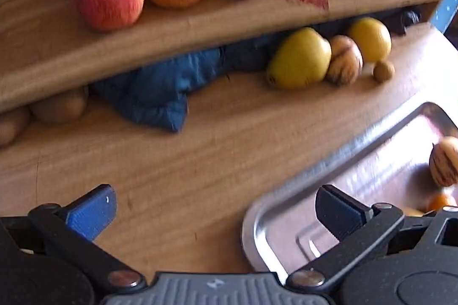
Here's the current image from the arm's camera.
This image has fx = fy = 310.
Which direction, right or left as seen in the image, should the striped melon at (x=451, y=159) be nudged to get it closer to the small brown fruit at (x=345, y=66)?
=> left
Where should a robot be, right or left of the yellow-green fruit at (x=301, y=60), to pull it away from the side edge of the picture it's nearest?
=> left
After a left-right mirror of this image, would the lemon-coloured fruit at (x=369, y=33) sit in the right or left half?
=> left
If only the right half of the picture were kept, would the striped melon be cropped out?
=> no
